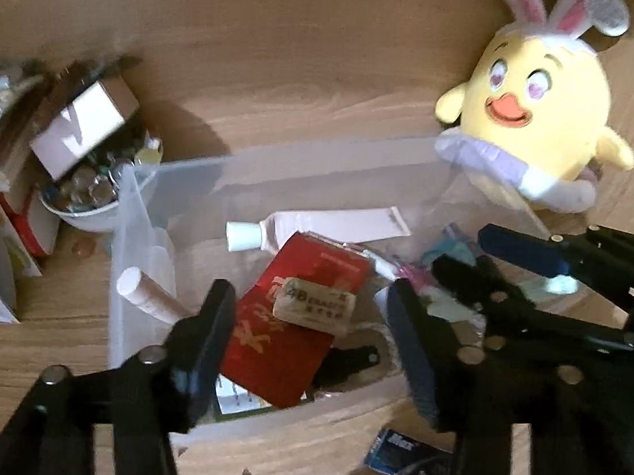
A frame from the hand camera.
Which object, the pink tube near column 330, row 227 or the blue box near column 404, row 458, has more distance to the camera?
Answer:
I'd go with the pink tube.
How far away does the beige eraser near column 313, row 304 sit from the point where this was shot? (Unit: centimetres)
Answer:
Looks like 17.9 centimetres.
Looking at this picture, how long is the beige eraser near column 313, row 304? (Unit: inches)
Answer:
Maybe 1.7 inches.
